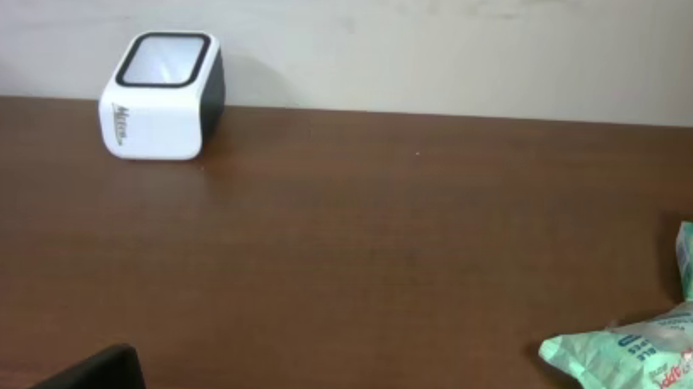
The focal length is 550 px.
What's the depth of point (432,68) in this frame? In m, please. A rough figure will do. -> 0.59m
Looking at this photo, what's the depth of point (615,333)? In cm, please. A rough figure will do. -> 27cm
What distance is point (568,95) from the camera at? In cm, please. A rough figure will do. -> 58cm
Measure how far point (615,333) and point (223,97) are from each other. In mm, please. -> 479mm
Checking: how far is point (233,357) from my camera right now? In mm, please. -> 327mm
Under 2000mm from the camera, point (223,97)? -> yep
